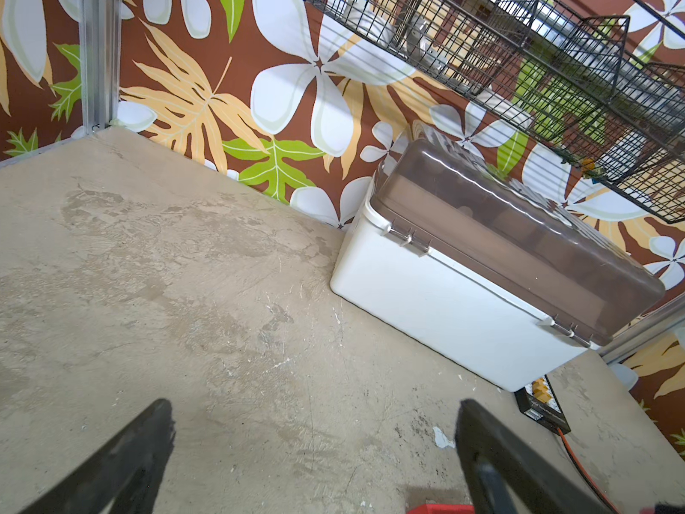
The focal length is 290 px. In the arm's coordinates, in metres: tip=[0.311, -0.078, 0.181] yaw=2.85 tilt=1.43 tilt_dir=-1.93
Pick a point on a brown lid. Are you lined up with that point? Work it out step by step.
Brown lid: pixel (489, 222)
Spot straight below the gripper: below the image
Gap right in the image ~ 0.201 m
Gap up in the image ~ 0.226 m
Image right, in the arm's axes = (cos(yaw), sin(yaw)) = (cos(2.85), sin(2.85)) = (-0.958, 0.287)
Image up, in the arm's axes = (-sin(yaw), cos(yaw)) = (-0.287, -0.958)
Move = gap right * image right + gap up * image up = 0.201 * (-0.958, 0.287) + 0.226 * (-0.287, -0.958) = (-0.257, -0.159) m
Goal = tip + move = (0.311, -0.078) + (-0.257, -0.159) = (0.054, -0.237) m
Distance to move = sqrt((-0.257)**2 + (-0.159)**2) = 0.302 m
Lined up (within 0.02 m)? 0.302 >= 0.02, so no
